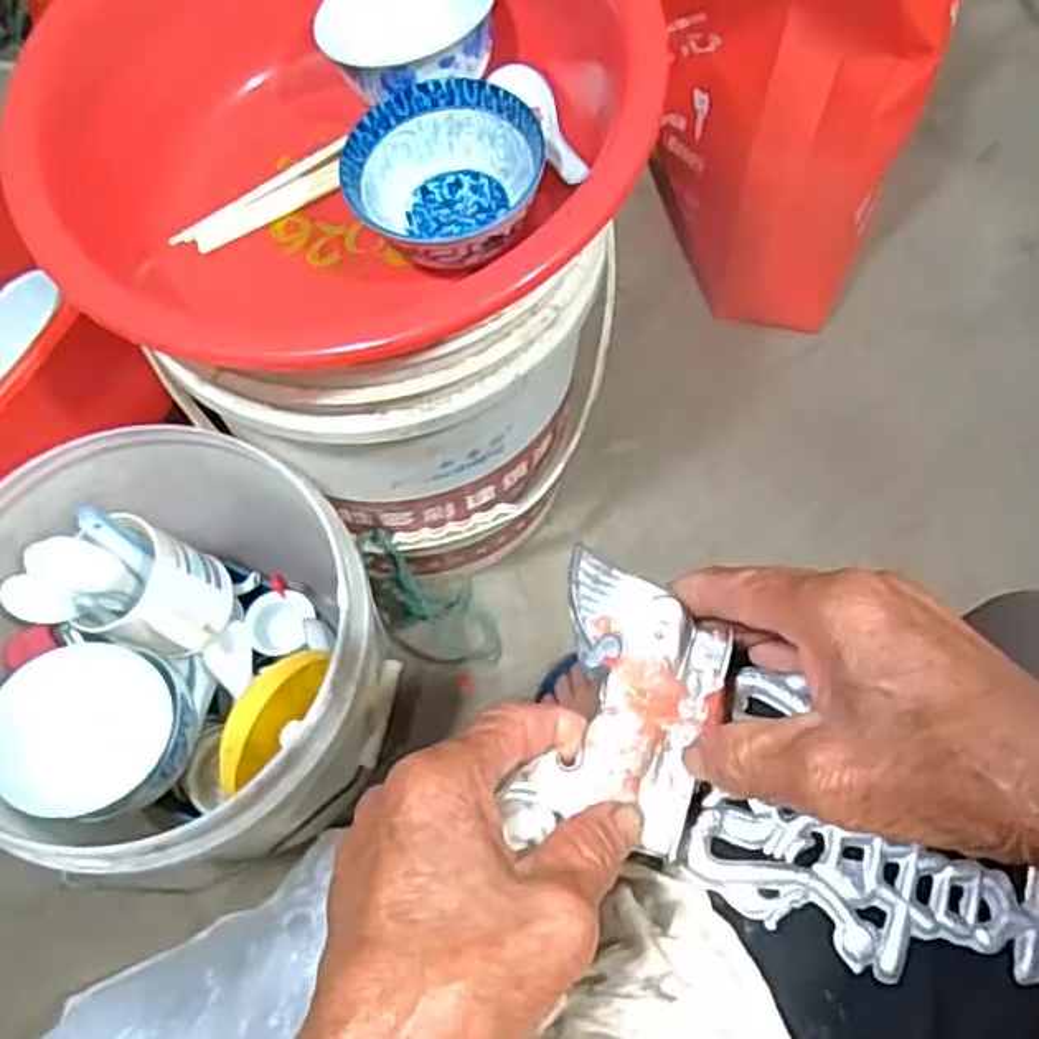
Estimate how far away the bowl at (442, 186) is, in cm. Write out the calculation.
Edges: (339, 173), (543, 173)
Actual size ≈ 11.7 cm
Size in the image = 543 - 339 = 204 px
Focal length ≈ 940 px
Distance from the camera = focal length · actual size / size in the image = 940 · 11.7 / 204 = 53.9 cm
